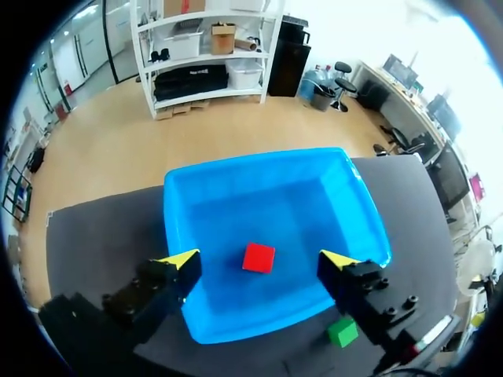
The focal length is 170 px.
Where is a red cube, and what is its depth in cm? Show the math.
Pixel: (258, 258)
Edge pixels: (244, 255), (273, 261)
Size in pixels = sqrt((273 - 244)^2 + (261 - 255)^2) = 30 px
Real size: about 3.1 cm
Distance from the camera = focal length * real size / size in pixels = 170 * 3.1 / 30 = 17.6 cm
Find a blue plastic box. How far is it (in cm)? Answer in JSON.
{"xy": [229, 201], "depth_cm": 21.4}
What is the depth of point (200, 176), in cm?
16.3
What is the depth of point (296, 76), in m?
1.42
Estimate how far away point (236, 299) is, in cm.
16.2
